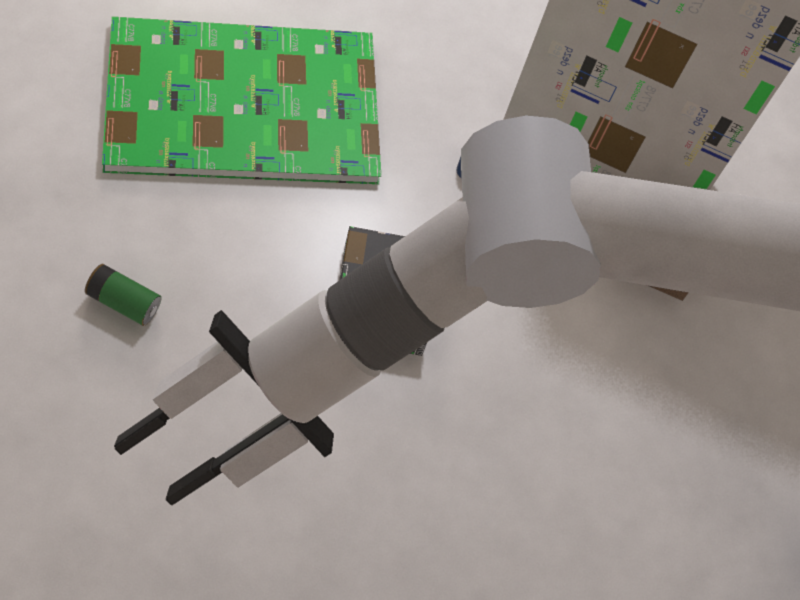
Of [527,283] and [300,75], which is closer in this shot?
[527,283]

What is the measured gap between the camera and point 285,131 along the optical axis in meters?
1.01

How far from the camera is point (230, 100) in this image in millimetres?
1020

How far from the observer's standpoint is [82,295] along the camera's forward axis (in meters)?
0.93

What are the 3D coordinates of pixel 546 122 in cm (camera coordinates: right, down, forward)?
(7.4, -9.0, 63.0)

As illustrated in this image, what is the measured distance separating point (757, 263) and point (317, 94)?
1.737 ft

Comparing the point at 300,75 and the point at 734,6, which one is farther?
the point at 300,75

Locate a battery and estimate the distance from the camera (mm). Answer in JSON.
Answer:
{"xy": [122, 294], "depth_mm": 904}

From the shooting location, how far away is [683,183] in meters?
1.02

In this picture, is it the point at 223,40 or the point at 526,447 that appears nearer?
the point at 526,447

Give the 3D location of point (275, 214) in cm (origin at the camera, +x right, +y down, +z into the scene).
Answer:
(-9.9, -6.8, 98.8)

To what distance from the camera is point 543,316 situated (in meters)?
0.98

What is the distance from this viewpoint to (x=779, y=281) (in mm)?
590

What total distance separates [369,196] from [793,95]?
0.42 meters

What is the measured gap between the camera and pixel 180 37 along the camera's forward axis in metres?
1.04

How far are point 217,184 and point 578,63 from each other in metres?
0.30

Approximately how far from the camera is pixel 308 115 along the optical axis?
1.02 metres

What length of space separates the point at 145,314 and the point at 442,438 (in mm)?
235
